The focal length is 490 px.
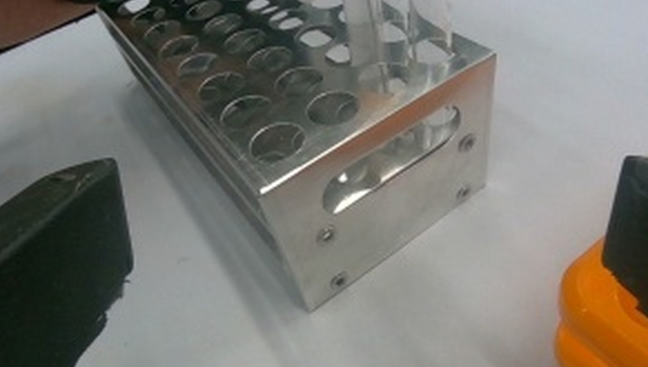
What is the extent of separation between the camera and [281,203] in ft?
0.511

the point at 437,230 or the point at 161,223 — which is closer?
the point at 437,230

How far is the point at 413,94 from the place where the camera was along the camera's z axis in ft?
0.547

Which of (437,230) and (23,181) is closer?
(437,230)

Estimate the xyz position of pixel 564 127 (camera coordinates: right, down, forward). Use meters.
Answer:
(0.122, -0.028, 0.242)

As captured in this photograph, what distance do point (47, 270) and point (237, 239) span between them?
0.554 ft

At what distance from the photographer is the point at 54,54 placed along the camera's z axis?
0.414m

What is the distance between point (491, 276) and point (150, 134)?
22.2 cm

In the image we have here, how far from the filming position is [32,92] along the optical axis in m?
0.376

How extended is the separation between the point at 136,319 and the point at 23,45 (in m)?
0.345

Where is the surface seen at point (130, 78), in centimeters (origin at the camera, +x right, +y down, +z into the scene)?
(-14.4, -7.8, 36.1)

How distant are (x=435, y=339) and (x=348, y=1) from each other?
5.45 inches

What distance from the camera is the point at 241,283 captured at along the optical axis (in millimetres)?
217

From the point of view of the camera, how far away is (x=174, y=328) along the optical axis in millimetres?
208

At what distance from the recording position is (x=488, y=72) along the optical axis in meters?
0.180

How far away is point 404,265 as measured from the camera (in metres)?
0.206

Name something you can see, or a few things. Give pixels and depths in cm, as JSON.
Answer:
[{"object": "metal rack", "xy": [306, 134], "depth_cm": 16.3}]

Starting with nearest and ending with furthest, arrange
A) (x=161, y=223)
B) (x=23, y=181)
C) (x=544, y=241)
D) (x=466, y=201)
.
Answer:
1. (x=544, y=241)
2. (x=466, y=201)
3. (x=161, y=223)
4. (x=23, y=181)
